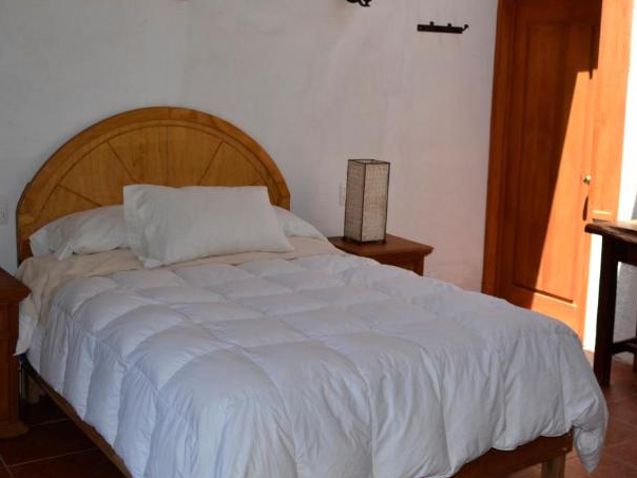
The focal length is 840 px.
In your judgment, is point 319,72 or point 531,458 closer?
point 531,458

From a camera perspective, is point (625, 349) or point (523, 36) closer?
point (625, 349)

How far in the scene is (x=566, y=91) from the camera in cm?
478

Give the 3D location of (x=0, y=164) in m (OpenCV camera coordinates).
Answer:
(-1.36, -0.33, 3.74)

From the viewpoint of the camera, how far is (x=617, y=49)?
4392 mm

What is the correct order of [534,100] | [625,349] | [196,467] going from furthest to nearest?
[534,100] > [625,349] > [196,467]

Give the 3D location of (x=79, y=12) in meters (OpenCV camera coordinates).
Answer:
(-1.06, -1.01, 3.80)

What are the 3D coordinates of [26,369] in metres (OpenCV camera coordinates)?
(-1.24, 0.55, 3.73)

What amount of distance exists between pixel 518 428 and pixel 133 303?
1400 millimetres

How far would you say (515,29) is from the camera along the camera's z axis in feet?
16.7

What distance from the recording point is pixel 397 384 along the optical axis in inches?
97.6

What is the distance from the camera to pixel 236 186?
168 inches

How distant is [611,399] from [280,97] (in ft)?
7.41

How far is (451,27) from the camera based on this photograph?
192 inches

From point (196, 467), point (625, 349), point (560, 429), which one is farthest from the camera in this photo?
point (625, 349)

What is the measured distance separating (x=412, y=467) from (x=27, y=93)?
2.39 m

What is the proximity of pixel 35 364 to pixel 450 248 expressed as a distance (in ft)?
8.71

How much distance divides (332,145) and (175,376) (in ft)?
7.98

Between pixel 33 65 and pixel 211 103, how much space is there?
85 cm

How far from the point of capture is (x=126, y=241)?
3711 millimetres

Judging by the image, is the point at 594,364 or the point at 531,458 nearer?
the point at 531,458

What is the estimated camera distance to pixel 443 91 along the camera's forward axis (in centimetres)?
497

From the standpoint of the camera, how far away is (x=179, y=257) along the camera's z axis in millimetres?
3606
